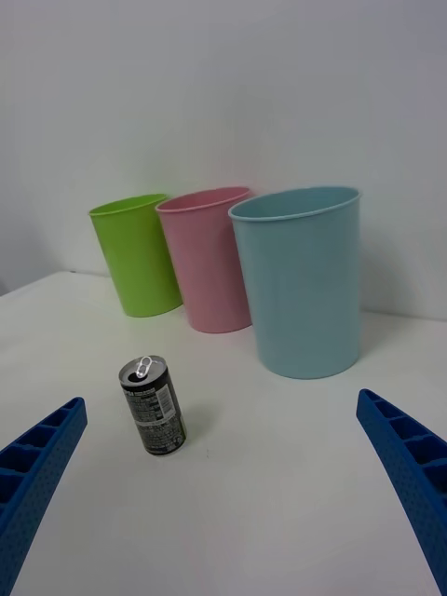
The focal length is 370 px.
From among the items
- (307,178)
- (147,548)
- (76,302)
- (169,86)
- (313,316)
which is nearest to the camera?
(147,548)

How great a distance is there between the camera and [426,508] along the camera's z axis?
89 millimetres

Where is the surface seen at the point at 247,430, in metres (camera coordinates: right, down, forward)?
(0.032, 0.151, 0.425)

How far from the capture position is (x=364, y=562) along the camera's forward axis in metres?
0.279

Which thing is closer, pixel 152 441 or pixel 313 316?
pixel 152 441

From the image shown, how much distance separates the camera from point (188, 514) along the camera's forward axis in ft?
1.123

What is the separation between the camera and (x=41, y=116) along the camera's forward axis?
0.892m

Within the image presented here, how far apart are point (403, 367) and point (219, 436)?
0.254 metres

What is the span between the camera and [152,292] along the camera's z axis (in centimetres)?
73.3

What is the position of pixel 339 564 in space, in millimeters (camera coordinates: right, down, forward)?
(93, 205, 280)

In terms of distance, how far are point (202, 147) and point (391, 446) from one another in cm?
64.9

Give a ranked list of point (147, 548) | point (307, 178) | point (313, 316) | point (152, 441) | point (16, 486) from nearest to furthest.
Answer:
point (16, 486)
point (147, 548)
point (152, 441)
point (313, 316)
point (307, 178)

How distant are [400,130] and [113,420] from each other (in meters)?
0.540

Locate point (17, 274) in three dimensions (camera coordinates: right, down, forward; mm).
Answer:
(-781, -103, 1403)

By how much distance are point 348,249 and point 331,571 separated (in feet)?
1.022

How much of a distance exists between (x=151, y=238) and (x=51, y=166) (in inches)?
18.84

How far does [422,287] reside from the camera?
0.552m

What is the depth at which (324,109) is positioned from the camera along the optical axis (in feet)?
1.707

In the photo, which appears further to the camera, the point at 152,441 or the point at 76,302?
the point at 76,302

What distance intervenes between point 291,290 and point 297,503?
0.730 ft

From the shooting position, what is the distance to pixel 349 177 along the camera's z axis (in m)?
0.542

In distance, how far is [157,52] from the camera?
631 millimetres

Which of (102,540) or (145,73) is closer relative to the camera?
(102,540)
